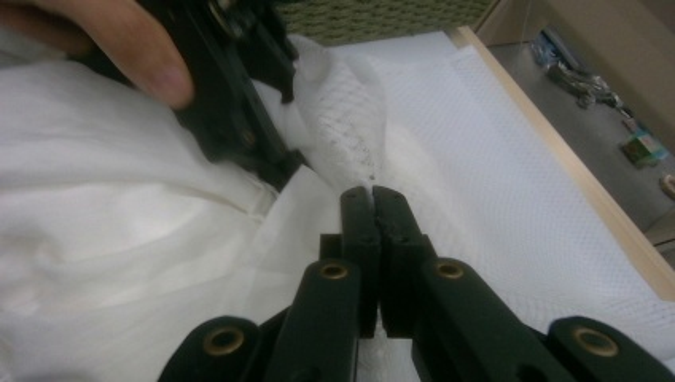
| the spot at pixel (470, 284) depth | 66 mm. |
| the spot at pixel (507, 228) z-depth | 321 mm. |
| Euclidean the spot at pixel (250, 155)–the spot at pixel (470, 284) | 140 mm. |
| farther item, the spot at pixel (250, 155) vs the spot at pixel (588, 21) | The spot at pixel (588, 21). |
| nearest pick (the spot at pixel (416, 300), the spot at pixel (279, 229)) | The spot at pixel (416, 300). |
